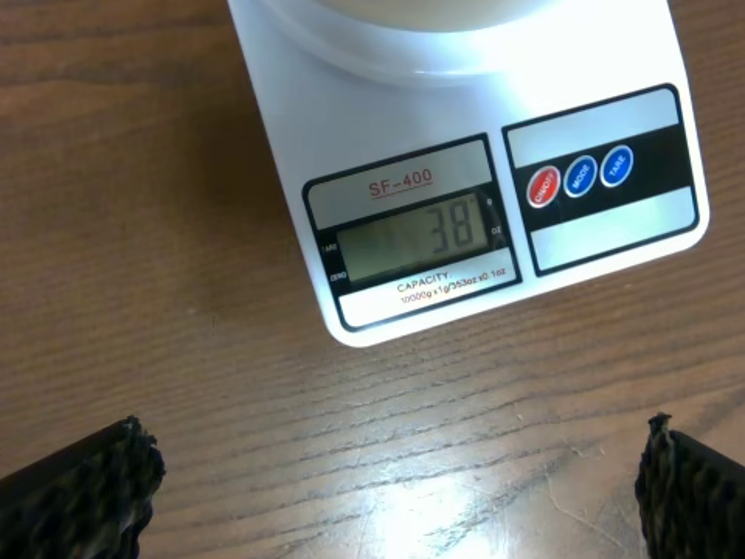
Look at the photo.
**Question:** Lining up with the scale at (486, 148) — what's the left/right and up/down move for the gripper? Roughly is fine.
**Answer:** 30 millimeters to the right and 36 millimeters up.

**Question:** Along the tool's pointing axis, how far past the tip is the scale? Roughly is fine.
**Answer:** Approximately 108 millimeters.

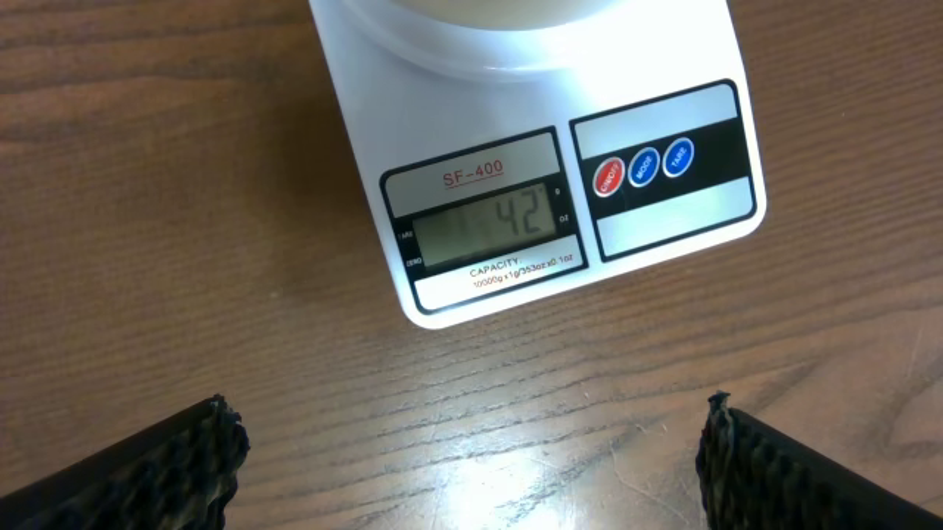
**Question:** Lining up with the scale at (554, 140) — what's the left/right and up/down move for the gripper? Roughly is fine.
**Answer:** 30 millimeters to the right and 36 millimeters up.

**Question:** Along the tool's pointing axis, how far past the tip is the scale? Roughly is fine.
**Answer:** Approximately 108 millimeters.

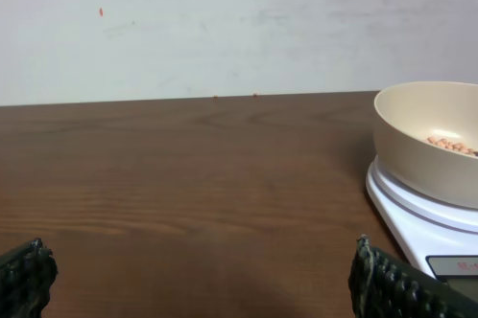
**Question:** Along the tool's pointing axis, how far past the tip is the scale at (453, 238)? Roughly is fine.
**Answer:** Approximately 136 millimeters.

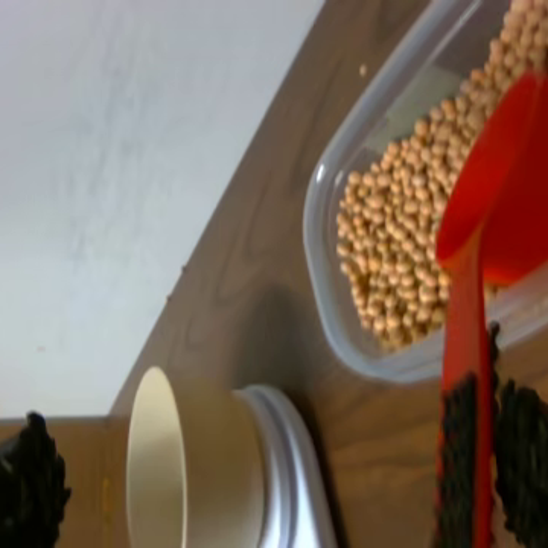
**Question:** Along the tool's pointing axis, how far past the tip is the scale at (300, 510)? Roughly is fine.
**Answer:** Approximately 156 millimeters.

